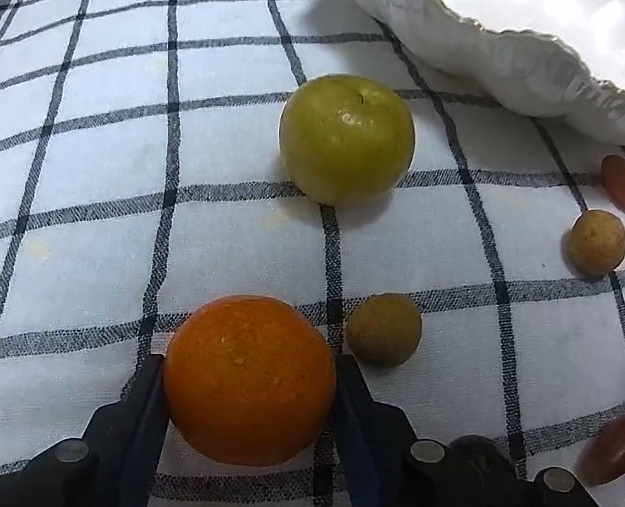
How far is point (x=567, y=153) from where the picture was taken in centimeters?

It's roughly 20.1 cm from the lens.

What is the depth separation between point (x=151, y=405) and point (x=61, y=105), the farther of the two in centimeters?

9.8 cm, approximately.

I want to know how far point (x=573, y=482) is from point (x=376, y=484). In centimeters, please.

Looks like 3.8 cm.

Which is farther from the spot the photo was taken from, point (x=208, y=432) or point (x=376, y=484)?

I'd go with point (x=208, y=432).

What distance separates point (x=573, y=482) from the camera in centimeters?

6.7 cm from the camera.

